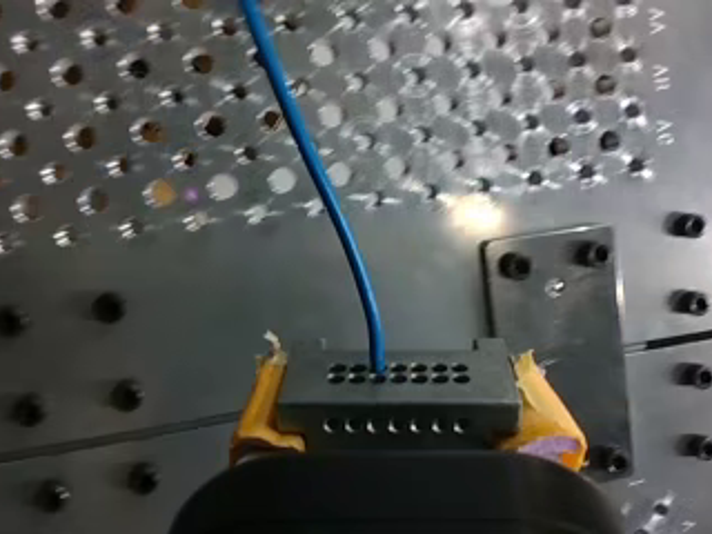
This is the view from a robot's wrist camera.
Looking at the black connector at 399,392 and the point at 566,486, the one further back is the black connector at 399,392.
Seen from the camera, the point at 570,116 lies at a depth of 9.5 inches.
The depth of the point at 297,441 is 4.4 inches.
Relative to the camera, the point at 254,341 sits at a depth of 9.2 inches.
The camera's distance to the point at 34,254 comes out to 8.6 inches.
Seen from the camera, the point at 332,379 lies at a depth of 4.7 inches.
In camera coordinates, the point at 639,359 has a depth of 10.1 inches.
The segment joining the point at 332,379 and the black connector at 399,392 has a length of 0.5 inches.
